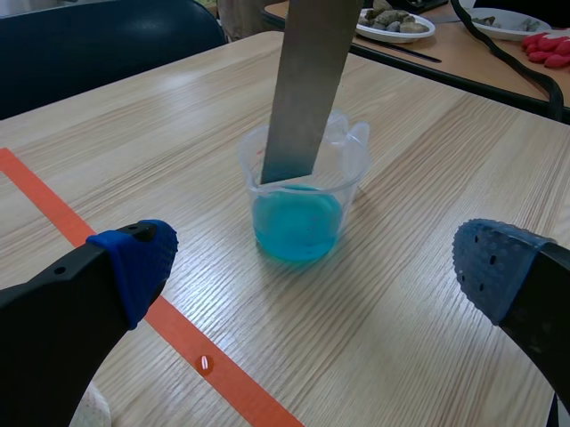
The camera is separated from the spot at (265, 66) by 57 centimeters.
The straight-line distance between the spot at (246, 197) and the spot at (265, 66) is 32 centimeters.
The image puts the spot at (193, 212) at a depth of 33 centimeters.
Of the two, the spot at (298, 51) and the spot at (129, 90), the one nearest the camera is the spot at (298, 51).
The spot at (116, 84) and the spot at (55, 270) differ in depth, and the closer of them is the spot at (55, 270).
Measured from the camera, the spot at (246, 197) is 34 centimeters away.
